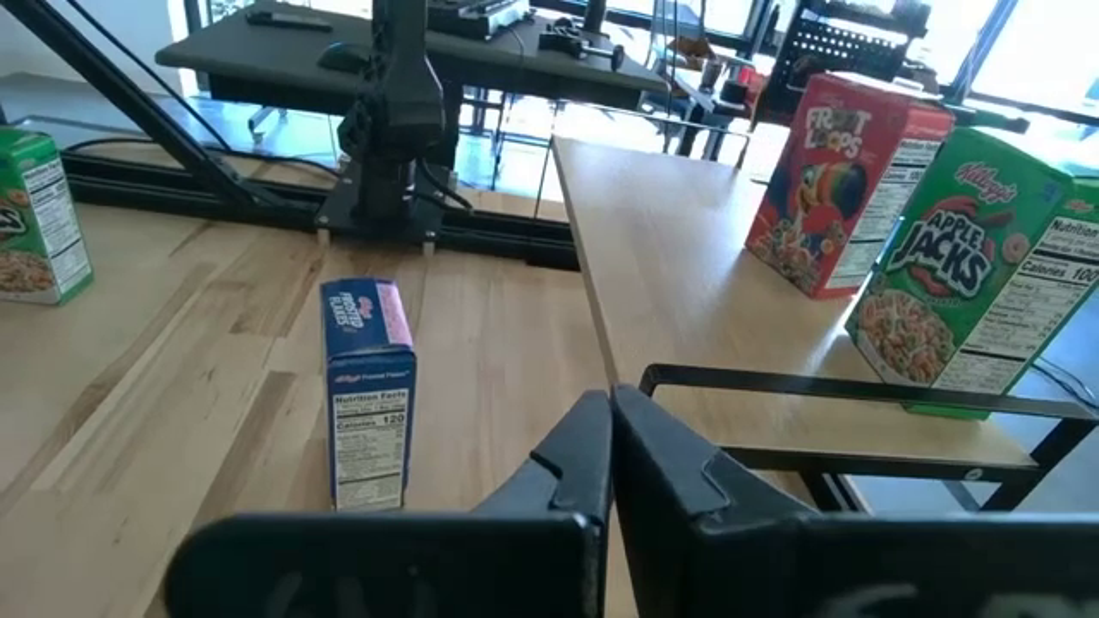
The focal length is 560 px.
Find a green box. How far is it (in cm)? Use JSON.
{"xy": [43, 254], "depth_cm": 39.8}
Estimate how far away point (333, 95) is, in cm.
85.6
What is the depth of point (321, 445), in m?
0.37
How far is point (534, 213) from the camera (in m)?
0.71
